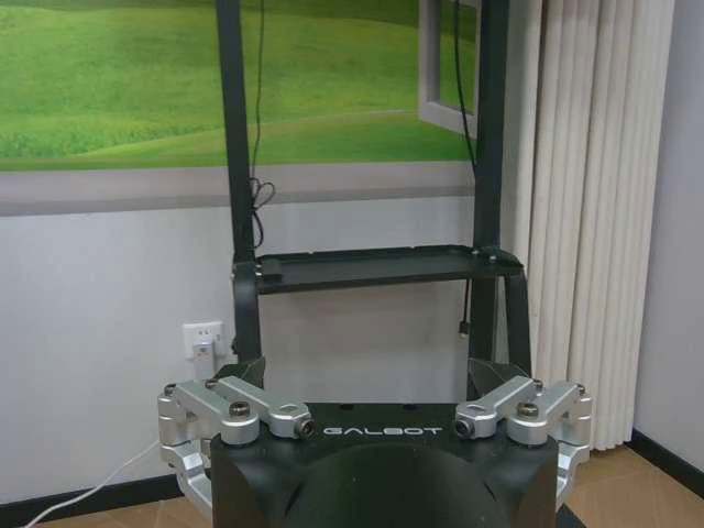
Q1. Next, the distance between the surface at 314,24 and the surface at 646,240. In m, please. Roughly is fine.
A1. 0.93 m

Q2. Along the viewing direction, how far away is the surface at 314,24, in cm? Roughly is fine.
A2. 90 cm

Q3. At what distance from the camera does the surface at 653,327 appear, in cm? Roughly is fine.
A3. 109 cm

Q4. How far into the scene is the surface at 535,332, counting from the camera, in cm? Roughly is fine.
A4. 102 cm

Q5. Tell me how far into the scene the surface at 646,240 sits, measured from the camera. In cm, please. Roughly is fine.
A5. 104 cm

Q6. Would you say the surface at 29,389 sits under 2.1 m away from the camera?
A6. yes

